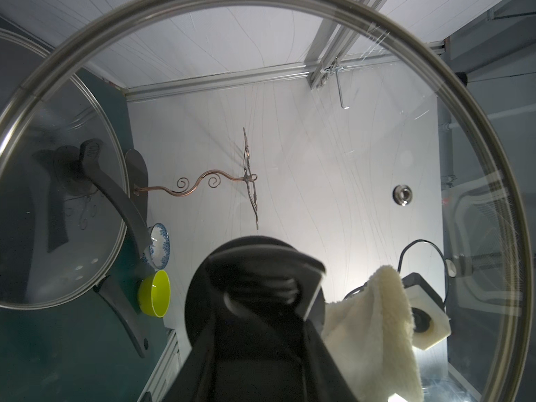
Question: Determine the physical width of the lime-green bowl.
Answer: I'd estimate 3.6 inches.

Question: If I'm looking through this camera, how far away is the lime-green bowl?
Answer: 23.9 inches, roughly.

